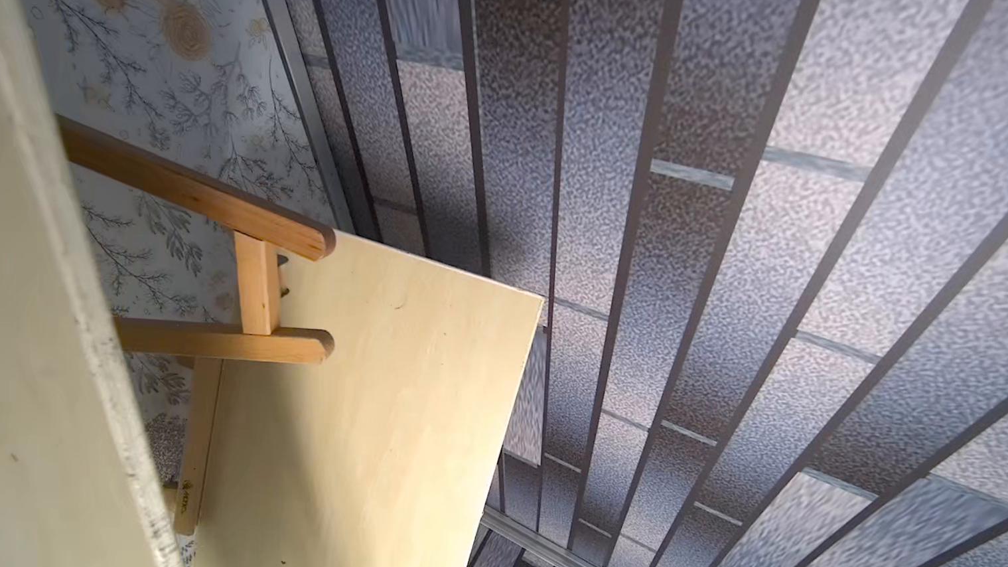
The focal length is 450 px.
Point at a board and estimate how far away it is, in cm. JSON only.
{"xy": [356, 446], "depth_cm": 47.8}
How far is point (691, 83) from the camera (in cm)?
34.2
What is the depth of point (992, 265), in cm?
32.2
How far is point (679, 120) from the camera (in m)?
0.362
